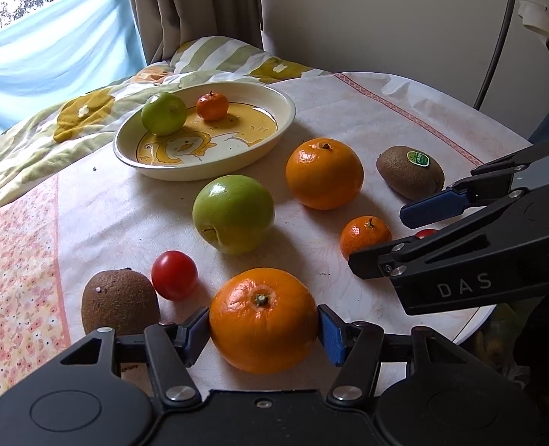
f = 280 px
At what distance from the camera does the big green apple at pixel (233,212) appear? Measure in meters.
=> 0.18 m
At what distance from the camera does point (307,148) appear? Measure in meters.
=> 0.21 m
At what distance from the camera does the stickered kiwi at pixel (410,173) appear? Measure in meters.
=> 0.22 m
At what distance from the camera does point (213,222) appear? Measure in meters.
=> 0.18 m
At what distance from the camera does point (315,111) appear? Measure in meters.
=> 0.35 m
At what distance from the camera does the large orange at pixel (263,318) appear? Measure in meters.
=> 0.12 m
